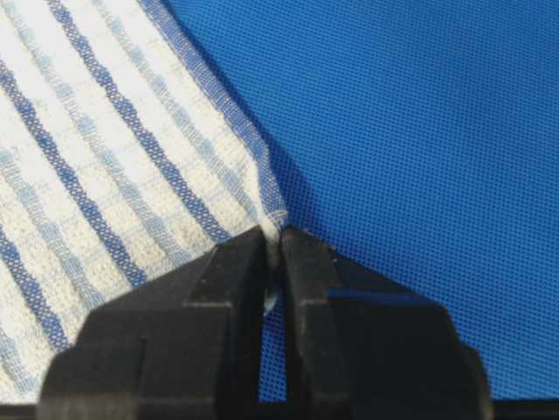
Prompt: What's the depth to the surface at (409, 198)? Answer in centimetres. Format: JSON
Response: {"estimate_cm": 16.2}

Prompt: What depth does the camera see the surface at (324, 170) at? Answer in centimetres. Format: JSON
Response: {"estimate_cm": 16.3}

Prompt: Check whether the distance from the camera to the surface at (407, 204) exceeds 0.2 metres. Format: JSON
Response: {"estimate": false}

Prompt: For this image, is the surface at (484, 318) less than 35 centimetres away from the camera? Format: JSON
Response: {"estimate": true}

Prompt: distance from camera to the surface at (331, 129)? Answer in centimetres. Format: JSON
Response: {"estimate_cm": 16.7}

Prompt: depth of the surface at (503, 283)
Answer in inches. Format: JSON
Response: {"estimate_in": 6.2}

